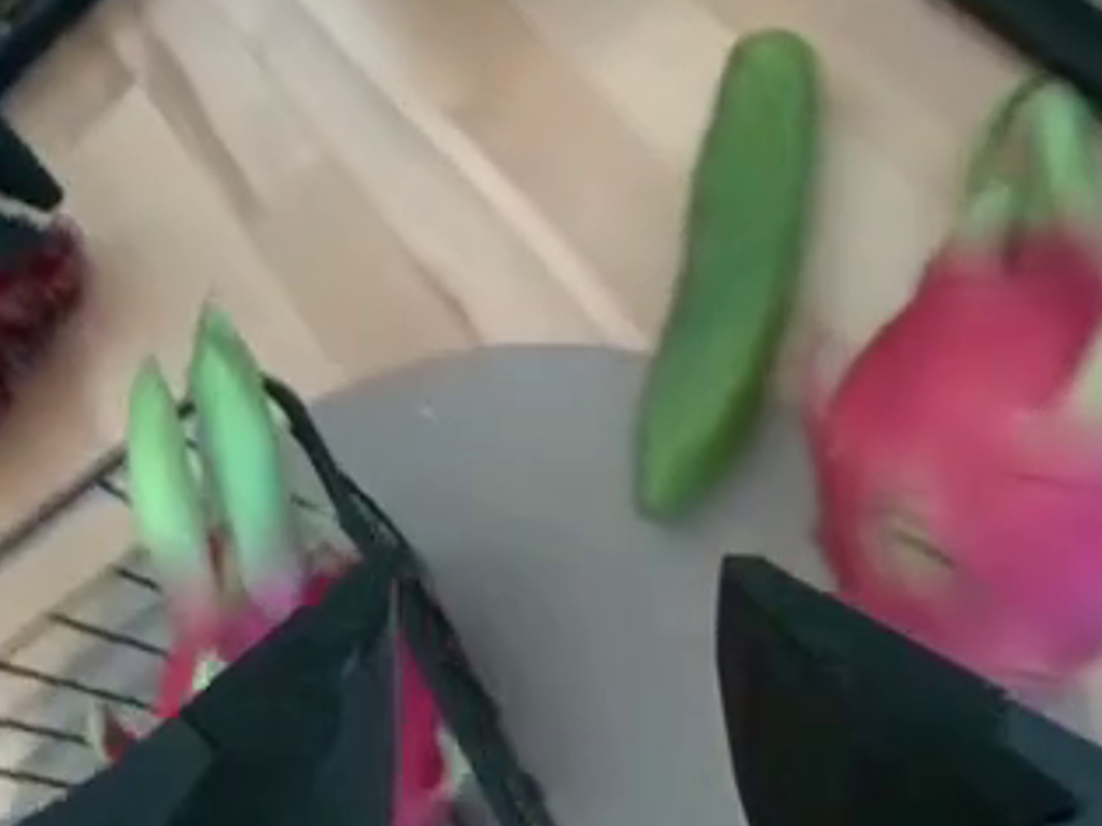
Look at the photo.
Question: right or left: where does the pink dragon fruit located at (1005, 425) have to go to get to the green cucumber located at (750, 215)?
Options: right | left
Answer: left

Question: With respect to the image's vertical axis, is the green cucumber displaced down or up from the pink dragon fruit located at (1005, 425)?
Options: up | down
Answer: up

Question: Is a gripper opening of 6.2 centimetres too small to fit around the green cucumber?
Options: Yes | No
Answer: No

